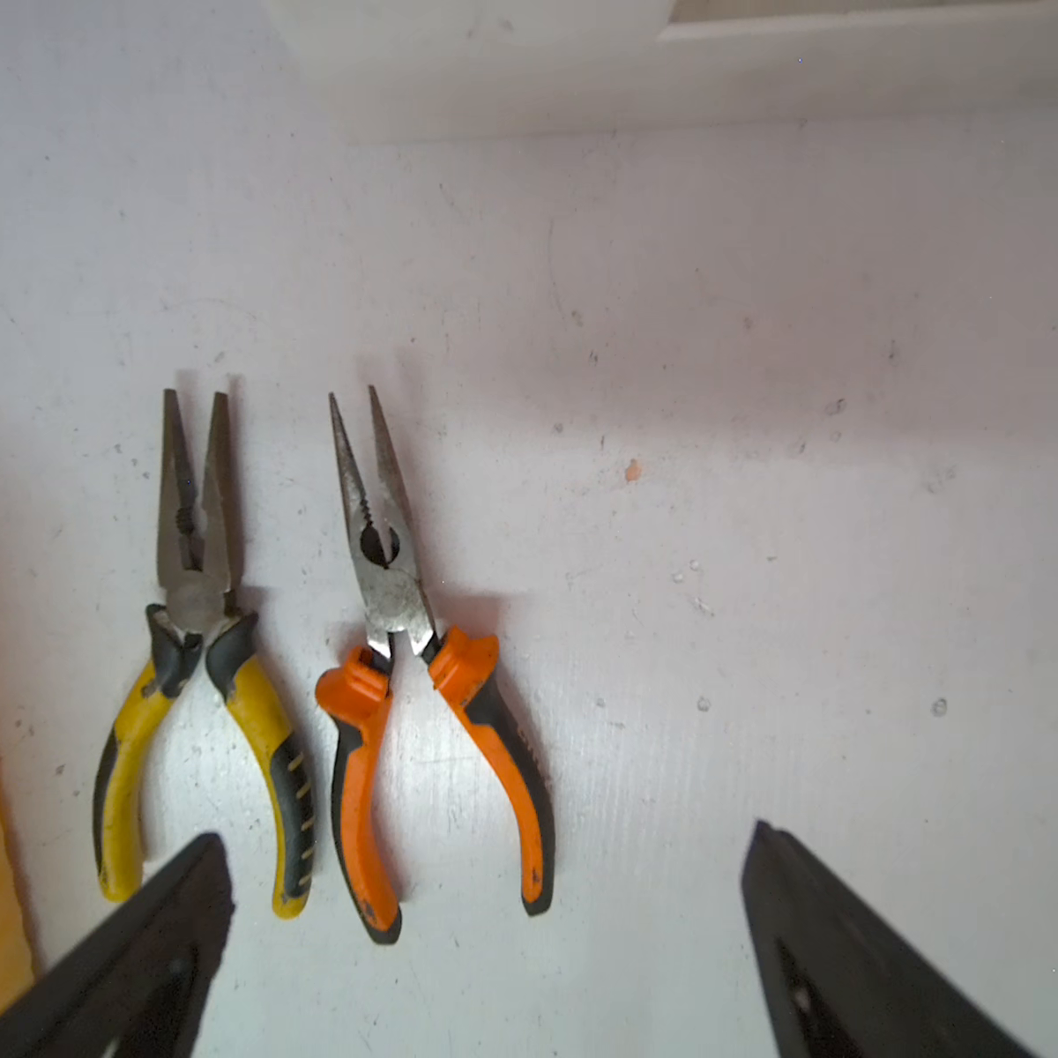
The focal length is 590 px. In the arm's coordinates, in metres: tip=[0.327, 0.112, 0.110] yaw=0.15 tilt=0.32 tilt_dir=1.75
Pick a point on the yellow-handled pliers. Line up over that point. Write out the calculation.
Yellow-handled pliers: pixel (193, 567)
Spot straight below the gripper: (510, 644)
Error right in the picture ≈ -0.099 m
Error up in the picture ≈ 0.026 m
Picture right, in the arm's axes = (cos(yaw), sin(yaw)) = (cos(0.15), sin(0.15)) = (0.989, 0.149)
Picture up, in the arm's axes = (-sin(yaw), cos(yaw)) = (-0.149, 0.989)
Move = error right * picture right + error up * picture up = -0.099 * (0.989, 0.149) + 0.026 * (-0.149, 0.989) = (-0.102, 0.011) m
Goal = tip + move = (0.327, 0.112) + (-0.102, 0.011) = (0.225, 0.123) m
Length of the move = sqrt((-0.102)^2 + 0.011^2) = 0.103 m
Lined up already (within 0.02 m)? 0.103 >= 0.02, so no
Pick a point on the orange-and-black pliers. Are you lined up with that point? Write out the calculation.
Orange-and-black pliers: pixel (352, 692)
Spot straight below the gripper: (510, 644)
Error right in the picture ≈ -0.048 m
Error up in the picture ≈ -0.008 m
Picture right, in the arm's axes = (cos(yaw), sin(yaw)) = (cos(0.15), sin(0.15)) = (0.989, 0.149)
Picture up, in the arm's axes = (-sin(yaw), cos(yaw)) = (-0.149, 0.989)
Move = error right * picture right + error up * picture up = -0.048 * (0.989, 0.149) + (-0.008) * (-0.149, 0.989) = (-0.046, -0.015) m
Goal = tip + move = (0.327, 0.112) + (-0.046, -0.015) = (0.281, 0.097) m
Length of the move = sqrt((-0.046)^2 + (-0.015)^2) = 0.048 m
Lined up (within 0.02 m)? 0.048 >= 0.02, so no
